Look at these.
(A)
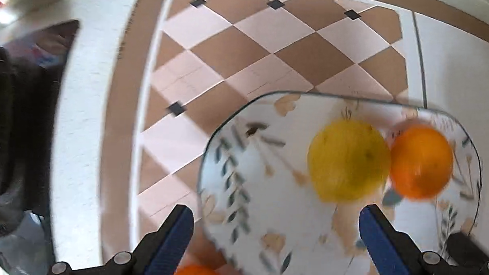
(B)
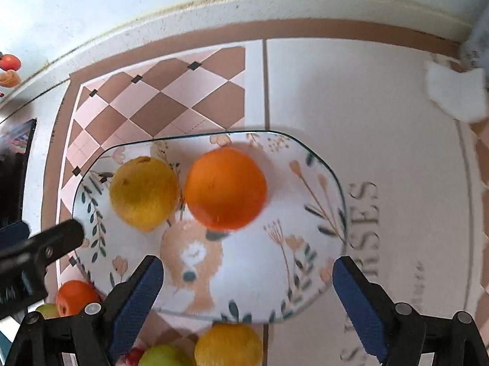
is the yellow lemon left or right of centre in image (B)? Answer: Left
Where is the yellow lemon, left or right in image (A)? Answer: Right
